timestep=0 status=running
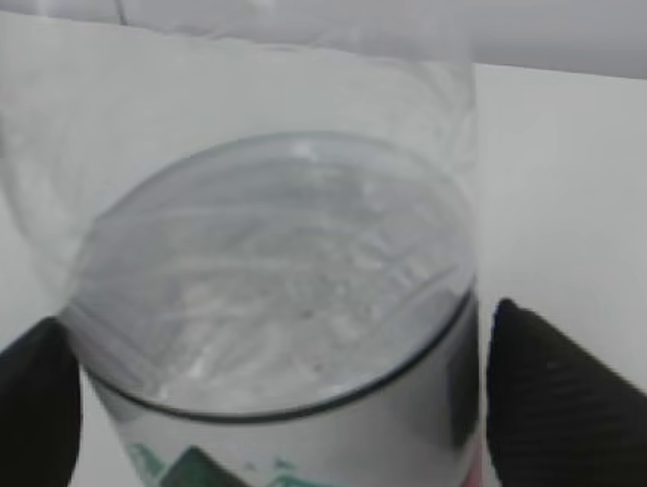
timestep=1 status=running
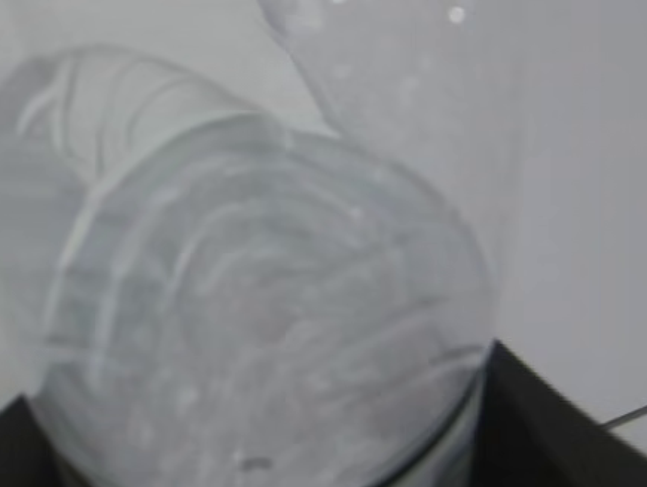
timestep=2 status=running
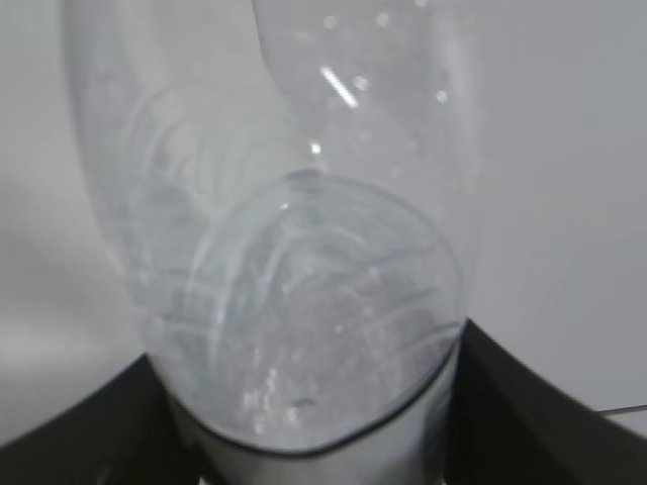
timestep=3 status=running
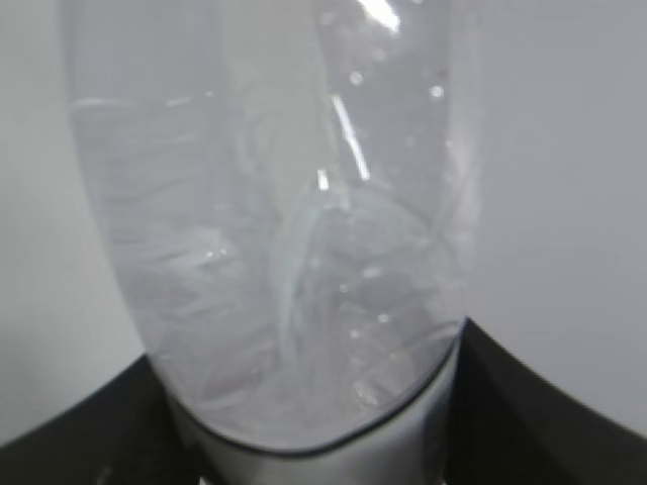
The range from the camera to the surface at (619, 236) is 10.1 inches.
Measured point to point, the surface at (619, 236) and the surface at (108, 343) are 11.0 inches apart.
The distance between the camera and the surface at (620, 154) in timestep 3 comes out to 10.3 inches.
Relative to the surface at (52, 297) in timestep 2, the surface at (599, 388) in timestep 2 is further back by 5.1 inches.
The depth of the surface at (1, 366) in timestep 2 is 6.6 inches.
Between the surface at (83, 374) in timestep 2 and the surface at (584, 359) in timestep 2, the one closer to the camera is the surface at (83, 374) in timestep 2.
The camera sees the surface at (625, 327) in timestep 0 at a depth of 9.9 inches.
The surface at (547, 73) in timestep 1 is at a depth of 14.1 inches.
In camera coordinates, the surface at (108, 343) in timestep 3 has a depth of 10.9 inches.
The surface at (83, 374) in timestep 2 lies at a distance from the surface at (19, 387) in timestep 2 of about 1.0 inches.
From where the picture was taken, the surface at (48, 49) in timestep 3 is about 9.6 inches away.
